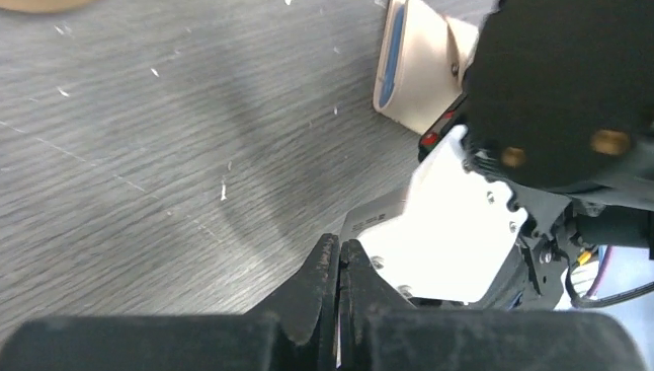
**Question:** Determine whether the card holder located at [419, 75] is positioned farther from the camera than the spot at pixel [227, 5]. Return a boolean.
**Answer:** True

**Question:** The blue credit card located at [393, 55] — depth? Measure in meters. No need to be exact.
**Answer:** About 0.25 meters

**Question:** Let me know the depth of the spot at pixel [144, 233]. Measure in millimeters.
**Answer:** About 178 millimeters

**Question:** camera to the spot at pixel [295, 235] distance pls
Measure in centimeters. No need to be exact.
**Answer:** About 22 centimeters

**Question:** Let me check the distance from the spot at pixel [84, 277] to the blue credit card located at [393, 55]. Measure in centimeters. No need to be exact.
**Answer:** About 19 centimeters

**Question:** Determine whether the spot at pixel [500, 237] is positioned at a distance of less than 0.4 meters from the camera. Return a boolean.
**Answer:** True

